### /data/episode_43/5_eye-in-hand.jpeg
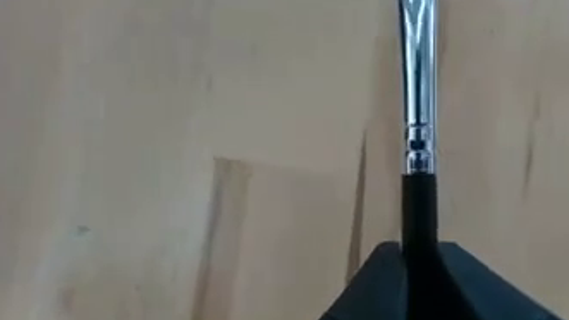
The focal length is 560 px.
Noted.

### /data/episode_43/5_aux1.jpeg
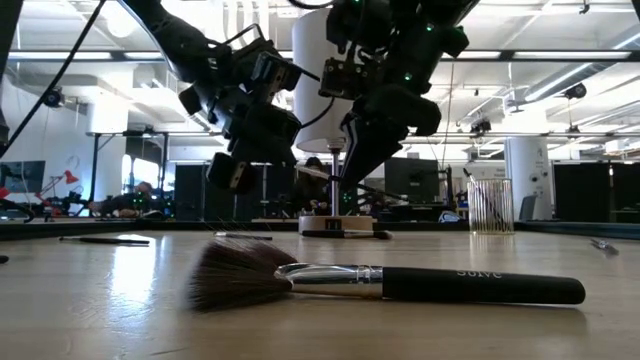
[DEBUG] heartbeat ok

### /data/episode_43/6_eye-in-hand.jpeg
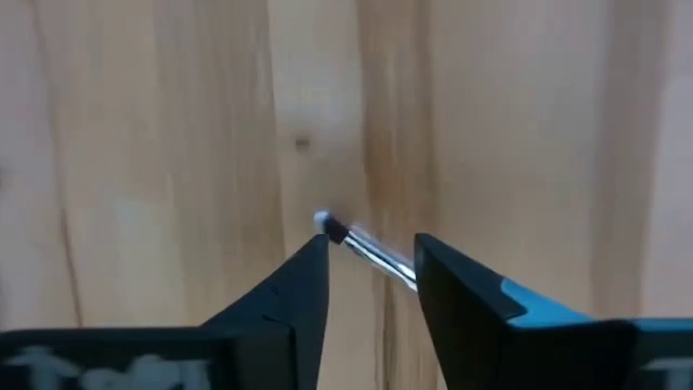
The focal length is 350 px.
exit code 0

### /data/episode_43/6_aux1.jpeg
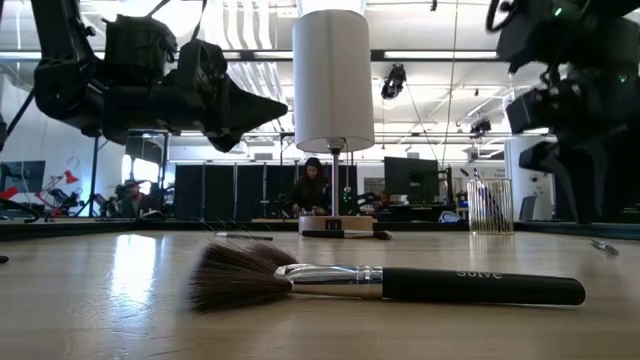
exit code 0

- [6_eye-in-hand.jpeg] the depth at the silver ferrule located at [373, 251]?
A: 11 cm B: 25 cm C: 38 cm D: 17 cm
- A
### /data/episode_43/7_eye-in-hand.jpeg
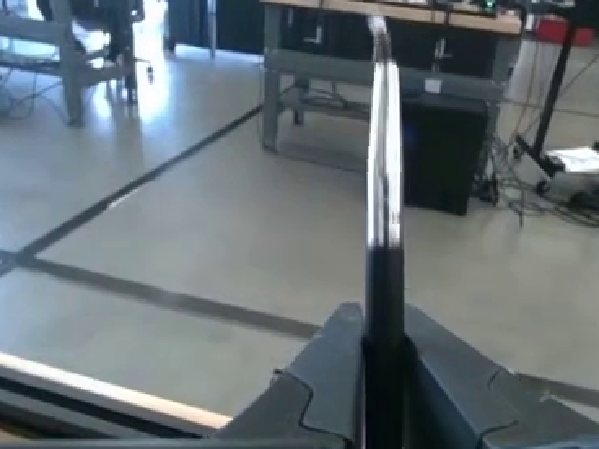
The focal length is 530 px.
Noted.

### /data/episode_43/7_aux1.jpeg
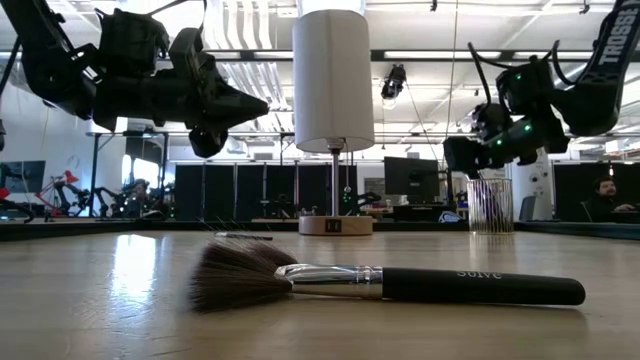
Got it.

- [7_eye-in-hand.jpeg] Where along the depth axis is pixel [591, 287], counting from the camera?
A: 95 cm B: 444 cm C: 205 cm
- C
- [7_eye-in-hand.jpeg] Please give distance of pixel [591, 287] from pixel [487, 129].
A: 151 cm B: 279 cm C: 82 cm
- C
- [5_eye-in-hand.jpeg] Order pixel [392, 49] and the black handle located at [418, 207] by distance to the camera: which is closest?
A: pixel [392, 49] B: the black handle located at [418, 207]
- B
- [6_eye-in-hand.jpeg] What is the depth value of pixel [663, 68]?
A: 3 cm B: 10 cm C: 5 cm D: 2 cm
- B
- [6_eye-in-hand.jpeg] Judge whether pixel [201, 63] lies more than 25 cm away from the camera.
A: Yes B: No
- B
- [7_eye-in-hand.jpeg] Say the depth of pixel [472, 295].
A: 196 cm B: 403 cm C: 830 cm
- A
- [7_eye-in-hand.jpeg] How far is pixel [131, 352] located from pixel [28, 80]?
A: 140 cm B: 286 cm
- B
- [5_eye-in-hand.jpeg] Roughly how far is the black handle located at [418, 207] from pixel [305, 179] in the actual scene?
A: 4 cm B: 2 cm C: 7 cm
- C
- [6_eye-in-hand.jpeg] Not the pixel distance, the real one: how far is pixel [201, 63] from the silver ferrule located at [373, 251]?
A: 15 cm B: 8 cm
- B
